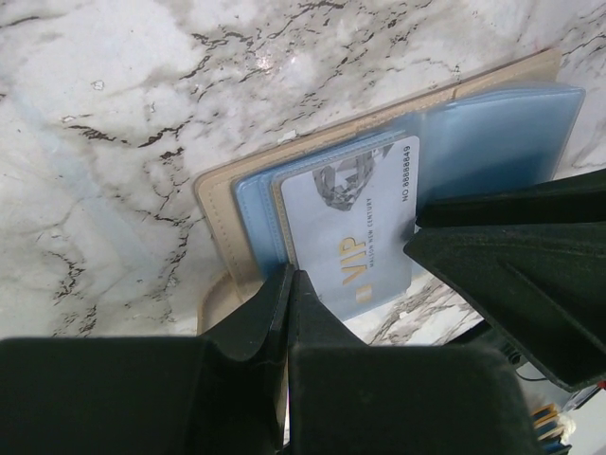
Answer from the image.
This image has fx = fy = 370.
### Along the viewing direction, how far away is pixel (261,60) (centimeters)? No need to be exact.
I'd estimate 11 centimeters.

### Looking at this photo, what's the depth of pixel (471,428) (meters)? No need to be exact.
About 0.03 meters from the camera.

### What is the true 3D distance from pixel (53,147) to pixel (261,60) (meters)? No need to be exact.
Close to 0.06 meters.

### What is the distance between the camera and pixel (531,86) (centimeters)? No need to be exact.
Somewhere near 14 centimeters.

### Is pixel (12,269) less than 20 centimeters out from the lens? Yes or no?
yes

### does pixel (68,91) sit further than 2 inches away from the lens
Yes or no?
yes

